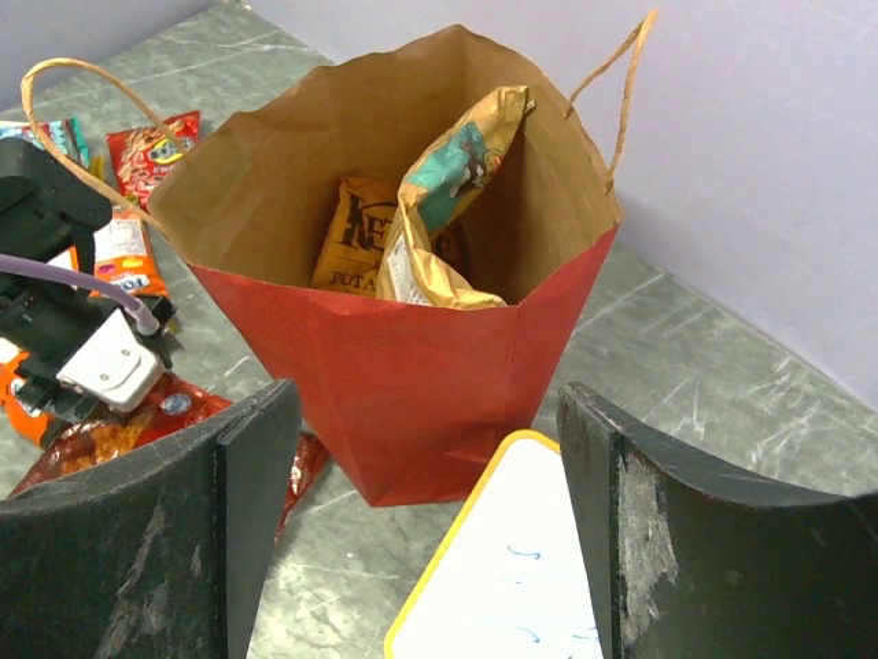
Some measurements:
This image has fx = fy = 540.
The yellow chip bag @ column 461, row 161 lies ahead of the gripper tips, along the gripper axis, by 23.3 cm.
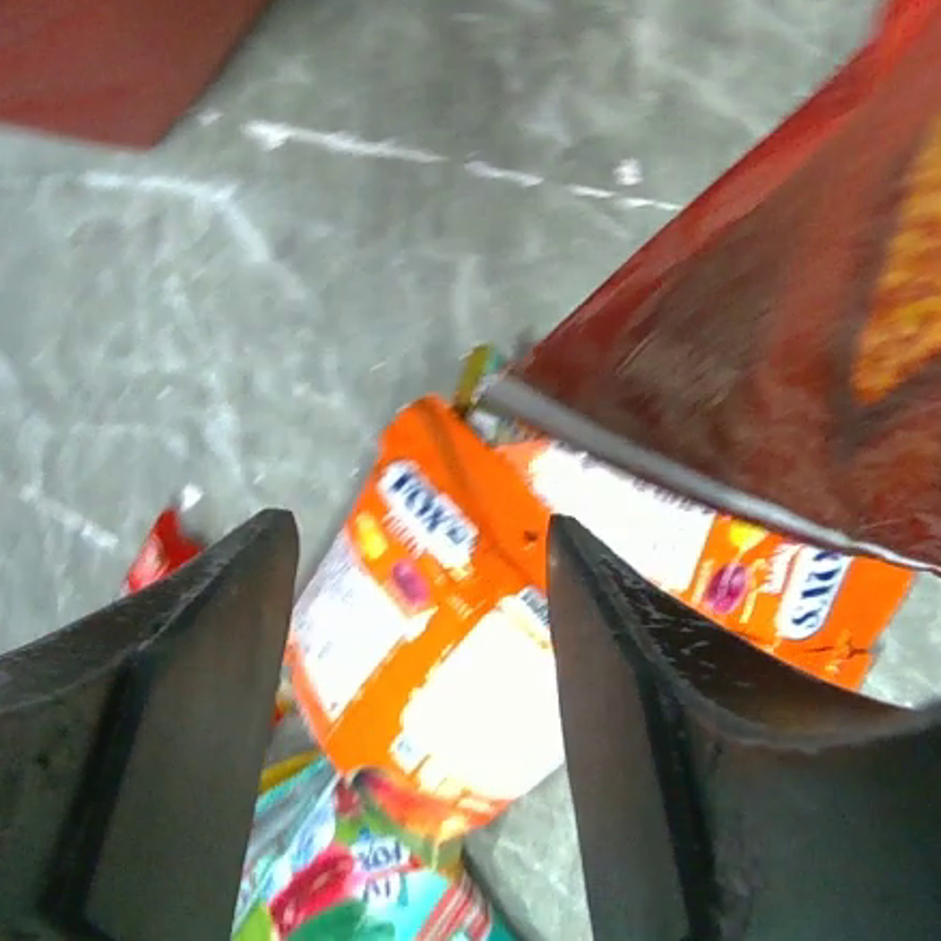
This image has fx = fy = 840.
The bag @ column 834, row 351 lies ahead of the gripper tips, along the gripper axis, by 3.0 cm.
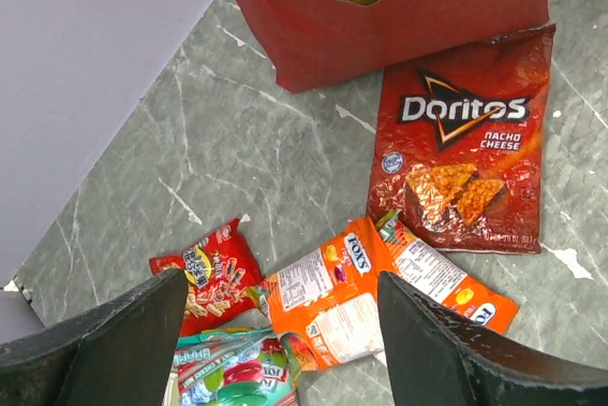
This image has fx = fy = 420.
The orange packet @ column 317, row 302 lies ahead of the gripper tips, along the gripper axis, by 13.7 cm.
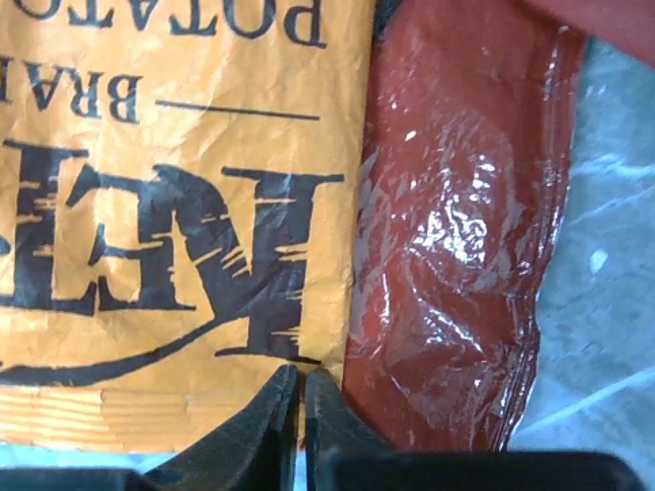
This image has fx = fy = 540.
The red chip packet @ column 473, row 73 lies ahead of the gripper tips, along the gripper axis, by 4.5 cm.
